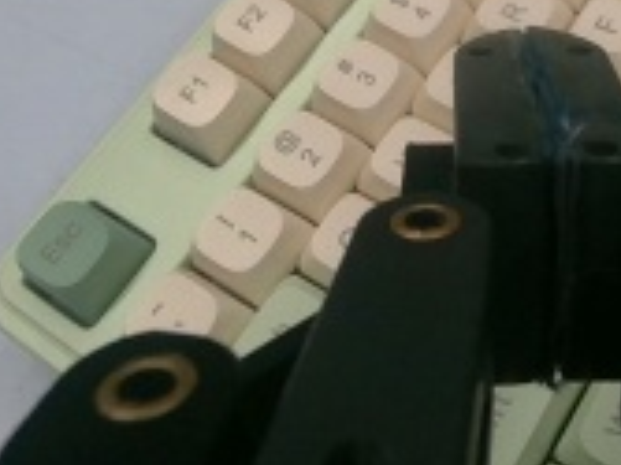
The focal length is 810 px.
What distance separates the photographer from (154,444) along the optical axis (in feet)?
0.200

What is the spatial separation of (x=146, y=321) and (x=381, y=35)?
2.76 inches

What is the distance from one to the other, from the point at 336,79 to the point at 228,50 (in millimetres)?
25

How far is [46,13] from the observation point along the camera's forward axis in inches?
9.99

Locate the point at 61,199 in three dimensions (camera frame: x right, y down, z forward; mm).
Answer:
(-49, -7, 177)

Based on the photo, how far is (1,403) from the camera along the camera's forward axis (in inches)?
7.82

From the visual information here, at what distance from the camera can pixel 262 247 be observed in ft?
0.492

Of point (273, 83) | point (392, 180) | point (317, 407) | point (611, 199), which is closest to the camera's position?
point (317, 407)

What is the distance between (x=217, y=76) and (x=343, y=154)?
0.106ft

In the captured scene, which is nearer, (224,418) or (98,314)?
(224,418)

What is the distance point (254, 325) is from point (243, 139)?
0.041m

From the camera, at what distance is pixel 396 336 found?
0.064 metres

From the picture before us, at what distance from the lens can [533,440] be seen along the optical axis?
12.4 centimetres

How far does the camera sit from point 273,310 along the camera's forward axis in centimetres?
14.6

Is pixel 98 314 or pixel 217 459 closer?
pixel 217 459

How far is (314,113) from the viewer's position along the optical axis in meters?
0.164

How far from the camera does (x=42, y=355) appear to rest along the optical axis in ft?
0.544

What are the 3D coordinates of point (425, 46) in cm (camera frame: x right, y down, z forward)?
(2.3, -3.7, 15.8)

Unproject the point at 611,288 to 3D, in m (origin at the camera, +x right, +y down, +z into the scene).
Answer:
(0.032, 0.006, 0.082)

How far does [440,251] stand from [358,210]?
0.077m

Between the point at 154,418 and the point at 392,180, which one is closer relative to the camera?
the point at 154,418

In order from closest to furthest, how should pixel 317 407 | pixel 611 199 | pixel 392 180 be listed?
pixel 317 407 < pixel 611 199 < pixel 392 180

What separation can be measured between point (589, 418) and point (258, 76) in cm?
9.4
